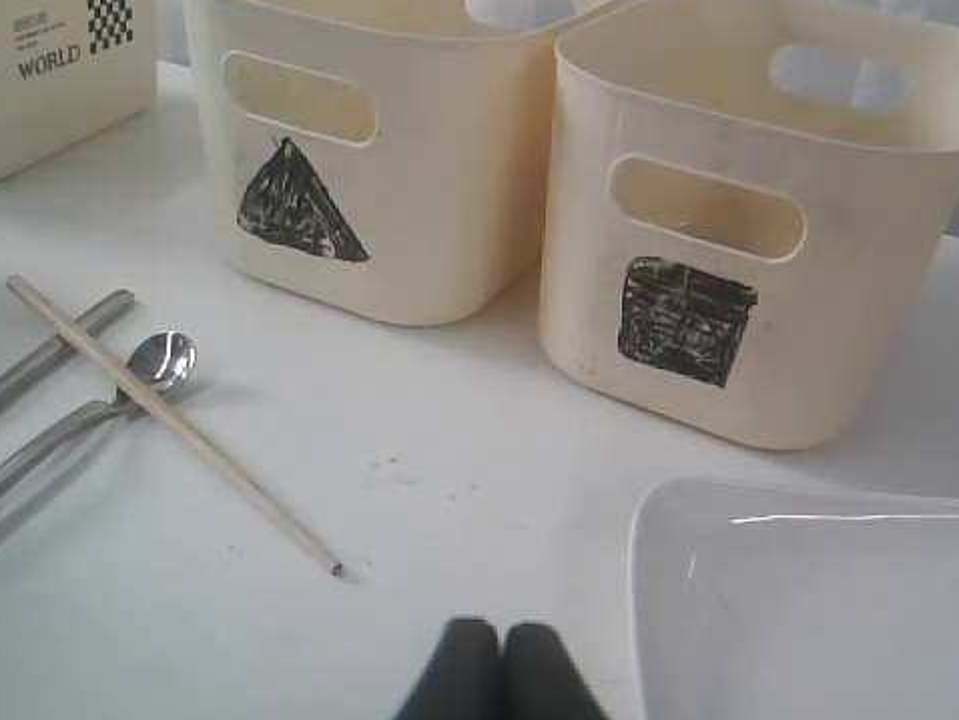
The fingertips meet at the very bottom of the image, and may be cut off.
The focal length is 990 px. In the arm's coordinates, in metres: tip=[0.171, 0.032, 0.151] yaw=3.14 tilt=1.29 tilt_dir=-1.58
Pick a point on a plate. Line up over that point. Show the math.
Plate: pixel (905, 668)
Going straight down, the gripper lands: below the image
Offset right in the image ≈ 0.150 m
Offset up in the image ≈ 0.144 m
Image right, in the arm's axes = (cos(yaw), sin(yaw)) = (cos(3.14), sin(3.14)) = (-1.000, 0.002)
Image up, in the arm's axes = (-sin(yaw), cos(yaw)) = (-0.002, -1.000)
Move = offset right × image right + offset up × image up = 0.150 × (-1.000, 0.002) + 0.144 × (-0.002, -1.000) = (-0.150, -0.144) m
New position = tip + move = (0.171, 0.032) + (-0.150, -0.144) = (0.021, -0.112) m
Length of the move = √((-0.150)² + (-0.144)²) = 0.208 m
Already lined up (within 0.02 m)? 0.208 ≥ 0.02, so no
